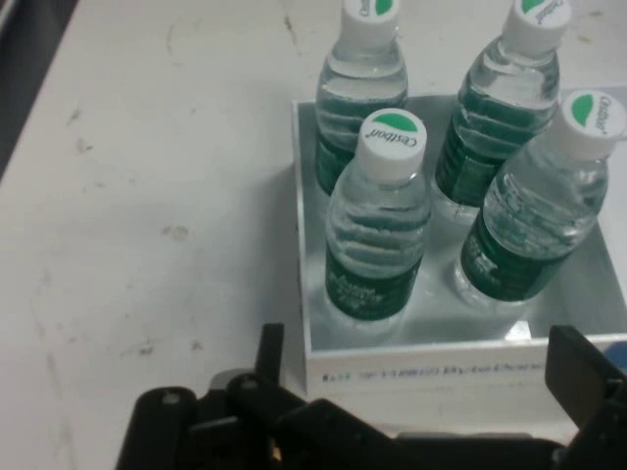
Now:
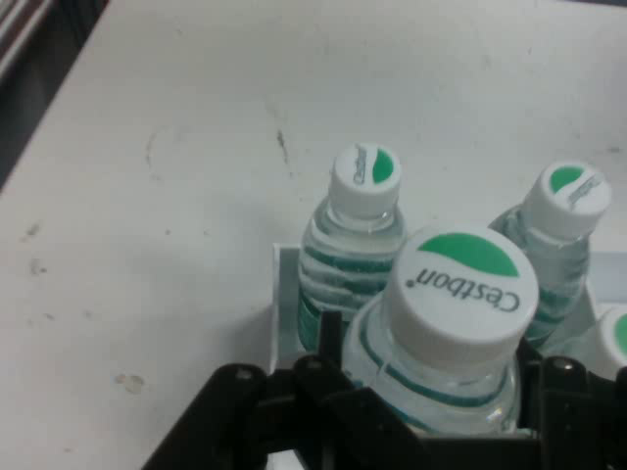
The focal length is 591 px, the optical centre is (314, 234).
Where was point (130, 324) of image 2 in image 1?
[171, 187]
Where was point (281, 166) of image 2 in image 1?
[290, 48]
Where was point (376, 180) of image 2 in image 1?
[378, 13]
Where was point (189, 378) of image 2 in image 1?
[226, 227]
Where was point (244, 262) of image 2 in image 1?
[264, 132]
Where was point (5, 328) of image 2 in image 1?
[63, 195]
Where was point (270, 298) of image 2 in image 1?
[291, 156]
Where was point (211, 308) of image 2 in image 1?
[238, 171]
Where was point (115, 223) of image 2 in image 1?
[146, 105]
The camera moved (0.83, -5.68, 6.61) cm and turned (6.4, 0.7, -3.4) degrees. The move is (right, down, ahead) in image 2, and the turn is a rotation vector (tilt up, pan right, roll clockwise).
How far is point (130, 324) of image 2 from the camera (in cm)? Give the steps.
Match in image 1: (171, 187)
Lens distortion: small
Without the rotation = (171, 187) rotated by (-6.4, -0.7, 3.4) degrees = (165, 244)
Shift in y = 244 − 324 = -80 px
Pixels from centre = 244 − 234 = 10 px
Depth = (focal length × move down − pixels from centre × move ahead) / shift = (591 × (-5.68) − 10 × 6.61) / (-80) = (-3356.88 − 66.1) / (-80) = -3422.98 / (-80) = 42.8 cm
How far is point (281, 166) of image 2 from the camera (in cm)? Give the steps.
Match in image 1: (290, 48)
Lens distortion: small
Without the rotation = (290, 48) rotated by (-6.4, -0.7, 3.4) degrees = (292, 117)
Shift in y = 117 − 166 = -49 px
Pixels from centre = 117 − 234 = -117 px
Depth = (focal length × move down − pixels from centre × move ahead) / shift = (591 × (-5.68) − (-117) × 6.61) / (-49) = (-3356.88 − (-773.37)) / (-49) = -2583.51 / (-49) = 52.7 cm
